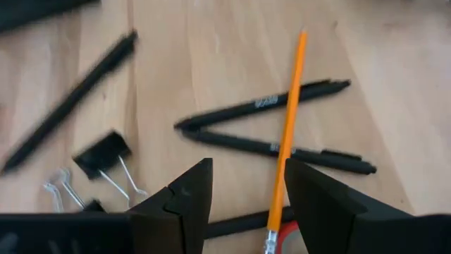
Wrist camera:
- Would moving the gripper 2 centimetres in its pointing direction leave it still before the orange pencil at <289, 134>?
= yes
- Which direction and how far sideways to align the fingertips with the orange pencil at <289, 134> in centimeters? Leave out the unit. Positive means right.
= +3.5
